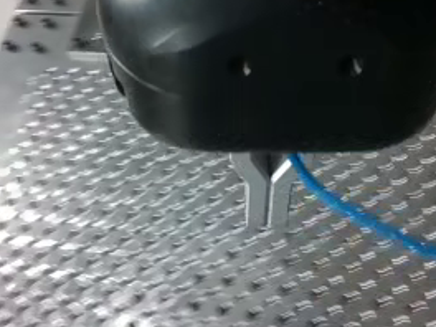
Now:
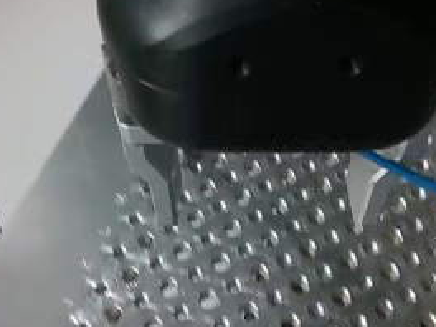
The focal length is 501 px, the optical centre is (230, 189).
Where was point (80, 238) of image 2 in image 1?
out of view
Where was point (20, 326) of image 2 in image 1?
out of view
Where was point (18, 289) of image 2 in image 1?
out of view
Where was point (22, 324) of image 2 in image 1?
out of view
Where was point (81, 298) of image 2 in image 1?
out of view
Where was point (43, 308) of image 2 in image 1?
out of view
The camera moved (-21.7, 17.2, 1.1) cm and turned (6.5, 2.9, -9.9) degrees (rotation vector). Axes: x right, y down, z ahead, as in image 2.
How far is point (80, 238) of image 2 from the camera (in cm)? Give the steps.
Match in image 1: out of view, so can't triangulate
Estimated depth ≈ 25.8 cm
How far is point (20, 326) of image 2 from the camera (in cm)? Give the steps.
Match in image 1: out of view, so can't triangulate
Estimated depth ≈ 23.3 cm
